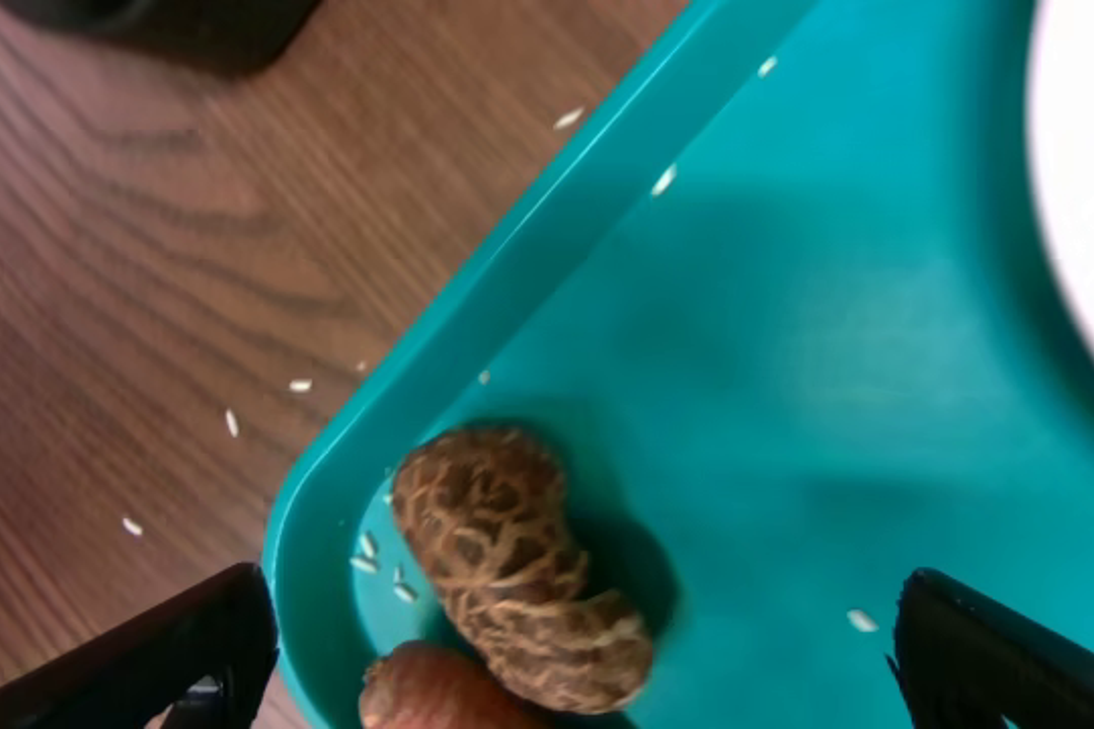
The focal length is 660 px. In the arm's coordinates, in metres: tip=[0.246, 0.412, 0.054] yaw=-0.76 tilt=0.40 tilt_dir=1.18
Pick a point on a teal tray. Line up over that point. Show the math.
Teal tray: pixel (778, 337)
Where the gripper would land: (619, 499)
Gap right in the image ≈ 0.035 m
Gap up in the image ≈ 0.037 m
Image right, in the arm's axes = (cos(yaw), sin(yaw)) = (cos(-0.76), sin(-0.76)) = (0.725, -0.689)
Image up, in the arm's axes = (-sin(yaw), cos(yaw)) = (0.689, 0.725)
Move = gap right * image right + gap up * image up = 0.035 * (0.725, -0.689) + 0.037 * (0.689, 0.725) = (0.051, 0.003) m
New position = tip + move = (0.246, 0.412) + (0.051, 0.003) = (0.297, 0.415) m
Length of the move = sqrt(0.051^2 + 0.003^2) = 0.051 m
Lined up before the move (within 0.02 m)? 0.051 >= 0.02, so no
